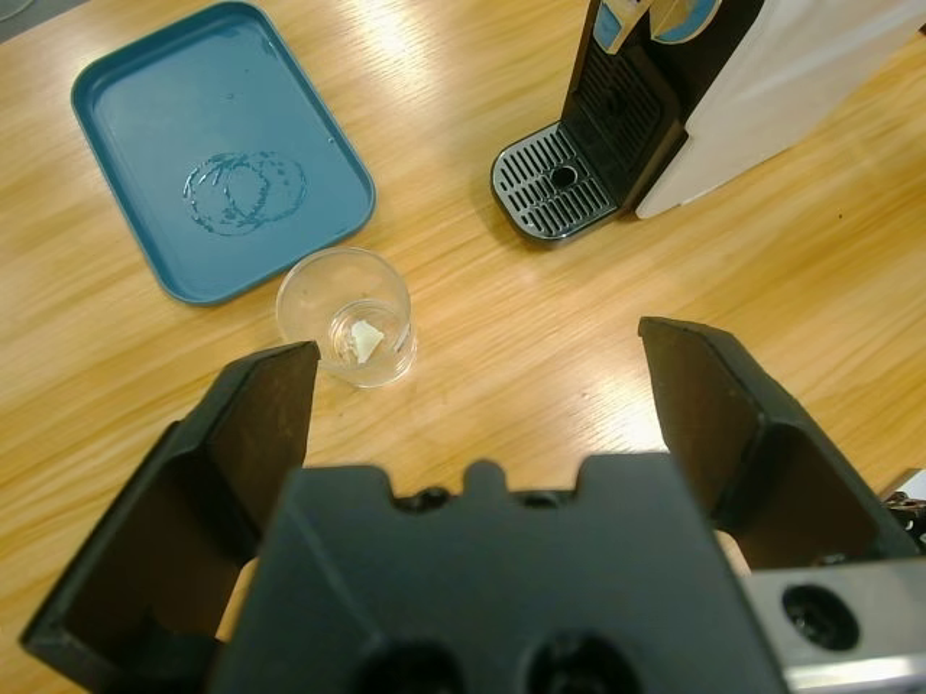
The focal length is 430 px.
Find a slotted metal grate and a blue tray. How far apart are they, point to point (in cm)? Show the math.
Slotted metal grate: at (547, 188), depth ≈ 32.0 cm
Blue tray: at (233, 172), depth ≈ 33.2 cm
Difference in the image plane ≈ 24.1 cm
Depth difference = 33.2 - 32.0 = 1.2 cm
Distance = √(difference in the image plane² + depth difference²) = √(24.1² + 1.2²) = 24.1 cm
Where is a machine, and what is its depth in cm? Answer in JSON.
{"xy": [686, 94], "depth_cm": 22.0}
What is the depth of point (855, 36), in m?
0.219
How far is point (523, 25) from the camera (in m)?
0.373
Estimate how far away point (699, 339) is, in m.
0.092
